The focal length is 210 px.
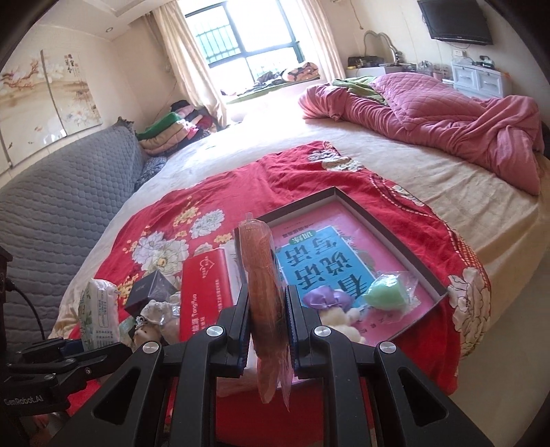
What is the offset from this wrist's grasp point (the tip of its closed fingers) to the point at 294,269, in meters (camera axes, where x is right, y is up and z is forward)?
(0.036, -0.016, 0.197)

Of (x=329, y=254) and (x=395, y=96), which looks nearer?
(x=329, y=254)

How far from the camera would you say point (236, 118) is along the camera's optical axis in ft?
8.341

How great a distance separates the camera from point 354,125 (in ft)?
2.604

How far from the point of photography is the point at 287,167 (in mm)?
594

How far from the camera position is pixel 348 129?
0.770m

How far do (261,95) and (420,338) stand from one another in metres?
3.111

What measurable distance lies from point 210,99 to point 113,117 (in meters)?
1.210

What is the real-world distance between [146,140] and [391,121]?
197.2 centimetres

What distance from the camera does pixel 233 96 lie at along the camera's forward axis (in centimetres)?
257.7

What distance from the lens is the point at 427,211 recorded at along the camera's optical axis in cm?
30.2

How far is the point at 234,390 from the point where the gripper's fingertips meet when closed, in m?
0.162

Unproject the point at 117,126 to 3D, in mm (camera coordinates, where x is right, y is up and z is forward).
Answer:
(-1428, 1016, 1385)

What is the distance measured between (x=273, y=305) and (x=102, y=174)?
147.1cm

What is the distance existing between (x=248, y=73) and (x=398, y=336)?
3.811 m

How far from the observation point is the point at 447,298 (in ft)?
0.634

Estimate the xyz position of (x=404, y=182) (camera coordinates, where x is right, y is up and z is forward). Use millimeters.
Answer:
(297, 119, 394)

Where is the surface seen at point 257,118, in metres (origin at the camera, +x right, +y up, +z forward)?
(-0.113, 0.990, 1.595)

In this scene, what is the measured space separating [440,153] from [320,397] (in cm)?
65.8

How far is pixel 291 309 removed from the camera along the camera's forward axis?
0.092m

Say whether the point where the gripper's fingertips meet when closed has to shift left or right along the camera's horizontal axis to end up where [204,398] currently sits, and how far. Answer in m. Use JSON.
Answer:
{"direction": "left", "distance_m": 0.020}

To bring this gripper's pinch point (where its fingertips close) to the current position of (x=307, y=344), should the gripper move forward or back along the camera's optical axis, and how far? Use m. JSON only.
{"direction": "back", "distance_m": 0.056}

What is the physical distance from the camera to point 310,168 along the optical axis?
0.563 meters

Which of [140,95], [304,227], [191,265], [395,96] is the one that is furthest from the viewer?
[140,95]

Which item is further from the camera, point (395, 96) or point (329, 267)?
point (395, 96)

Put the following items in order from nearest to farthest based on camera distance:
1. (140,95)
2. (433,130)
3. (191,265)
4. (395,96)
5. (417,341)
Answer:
(417,341) < (191,265) < (433,130) < (395,96) < (140,95)

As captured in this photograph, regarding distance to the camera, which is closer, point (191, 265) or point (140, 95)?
point (191, 265)
